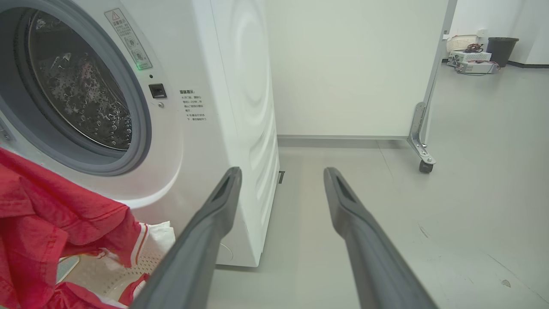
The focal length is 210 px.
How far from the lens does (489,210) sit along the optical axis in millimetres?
634

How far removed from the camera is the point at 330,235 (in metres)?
0.63

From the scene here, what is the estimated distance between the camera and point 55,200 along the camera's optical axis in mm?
266

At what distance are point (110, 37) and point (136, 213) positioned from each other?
1.117ft

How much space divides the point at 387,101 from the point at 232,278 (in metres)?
0.86

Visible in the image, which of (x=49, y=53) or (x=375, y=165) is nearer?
(x=49, y=53)

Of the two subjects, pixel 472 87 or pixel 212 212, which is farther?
pixel 472 87

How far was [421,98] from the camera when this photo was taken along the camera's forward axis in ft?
2.68

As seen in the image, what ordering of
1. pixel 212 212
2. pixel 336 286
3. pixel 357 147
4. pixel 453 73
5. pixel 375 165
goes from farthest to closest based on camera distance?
pixel 453 73
pixel 357 147
pixel 375 165
pixel 336 286
pixel 212 212

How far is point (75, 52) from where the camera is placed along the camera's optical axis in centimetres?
35.4

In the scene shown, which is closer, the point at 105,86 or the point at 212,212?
the point at 212,212

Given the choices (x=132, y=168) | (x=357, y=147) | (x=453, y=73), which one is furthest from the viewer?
(x=453, y=73)

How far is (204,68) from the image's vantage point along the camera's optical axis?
27.4 cm

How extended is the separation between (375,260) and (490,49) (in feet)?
13.49

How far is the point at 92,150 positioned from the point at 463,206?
1068mm

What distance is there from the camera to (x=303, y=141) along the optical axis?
3.787 feet

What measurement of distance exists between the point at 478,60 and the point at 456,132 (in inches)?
94.68

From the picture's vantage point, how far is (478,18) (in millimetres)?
2497

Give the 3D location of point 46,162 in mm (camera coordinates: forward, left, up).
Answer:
(435, 491, 16)

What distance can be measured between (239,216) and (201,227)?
0.36 meters

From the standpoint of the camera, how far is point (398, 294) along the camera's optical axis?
5.3 centimetres

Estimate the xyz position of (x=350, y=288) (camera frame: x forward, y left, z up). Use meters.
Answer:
(0.496, -0.186, -0.283)

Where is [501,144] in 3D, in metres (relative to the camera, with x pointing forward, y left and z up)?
(0.932, -1.083, 0.119)
